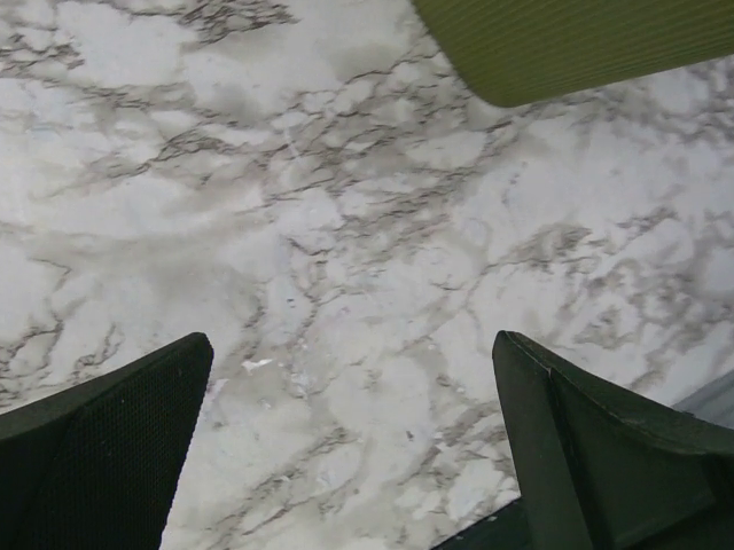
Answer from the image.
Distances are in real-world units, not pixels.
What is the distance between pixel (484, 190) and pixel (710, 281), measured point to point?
358 millimeters
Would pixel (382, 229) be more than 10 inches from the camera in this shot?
yep
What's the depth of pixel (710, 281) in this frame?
558 millimeters
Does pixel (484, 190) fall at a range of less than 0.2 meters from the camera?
nope
